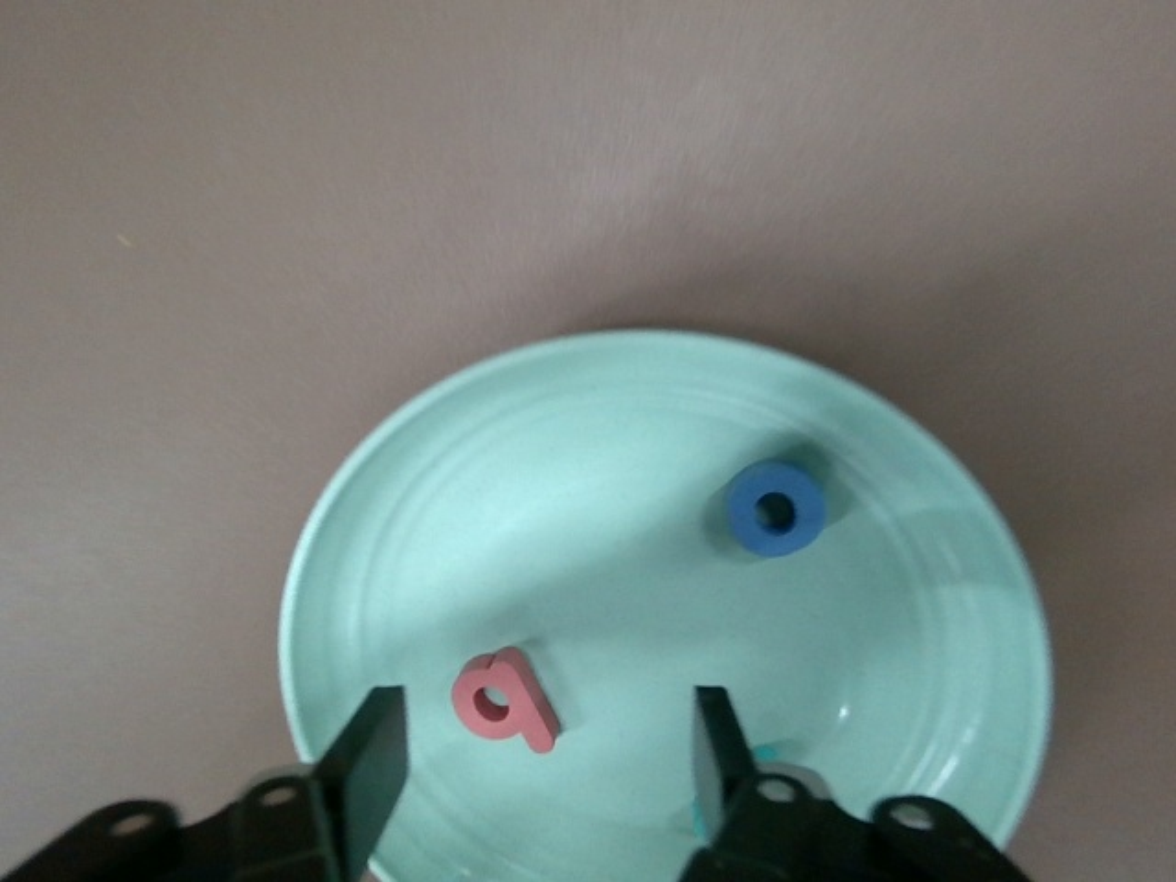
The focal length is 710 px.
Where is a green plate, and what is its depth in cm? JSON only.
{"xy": [460, 478], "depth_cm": 19.0}
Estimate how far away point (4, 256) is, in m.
0.199
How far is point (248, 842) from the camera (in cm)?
9.8
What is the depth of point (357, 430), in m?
0.201
